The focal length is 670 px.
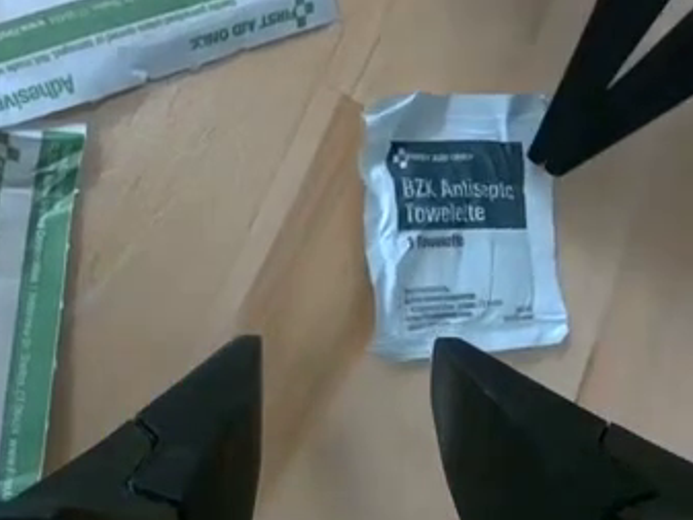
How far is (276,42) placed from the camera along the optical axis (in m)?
0.13

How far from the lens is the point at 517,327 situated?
0.15 meters

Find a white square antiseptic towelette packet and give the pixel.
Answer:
(467, 251)

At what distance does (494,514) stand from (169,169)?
0.263 ft

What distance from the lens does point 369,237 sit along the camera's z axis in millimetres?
137

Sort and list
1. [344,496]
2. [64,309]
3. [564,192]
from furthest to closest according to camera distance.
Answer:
[564,192] > [344,496] > [64,309]

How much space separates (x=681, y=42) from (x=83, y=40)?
110 millimetres

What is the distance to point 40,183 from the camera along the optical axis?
110 millimetres

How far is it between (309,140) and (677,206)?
0.339 feet

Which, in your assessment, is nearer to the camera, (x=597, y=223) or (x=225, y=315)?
(x=225, y=315)

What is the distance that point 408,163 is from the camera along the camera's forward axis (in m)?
0.14

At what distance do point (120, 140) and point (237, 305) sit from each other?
3.7 cm

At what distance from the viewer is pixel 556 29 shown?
16.4 cm

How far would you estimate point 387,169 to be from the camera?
0.14m

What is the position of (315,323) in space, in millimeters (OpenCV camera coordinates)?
(-6, 13, 133)

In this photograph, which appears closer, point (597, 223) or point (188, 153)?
point (188, 153)

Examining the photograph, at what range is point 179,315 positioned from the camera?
0.12 meters

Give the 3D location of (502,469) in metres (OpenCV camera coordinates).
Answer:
(0.018, 0.024, 0.079)
